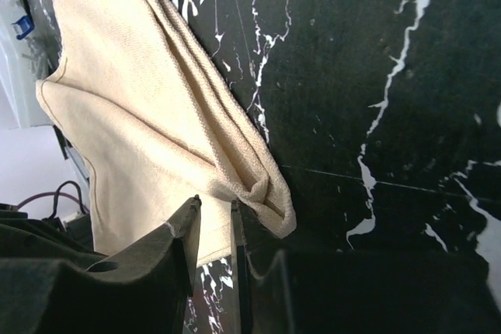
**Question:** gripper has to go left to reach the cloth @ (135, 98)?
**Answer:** Yes

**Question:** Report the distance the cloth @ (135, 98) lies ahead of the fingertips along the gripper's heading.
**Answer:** That'd be 8.6 cm.

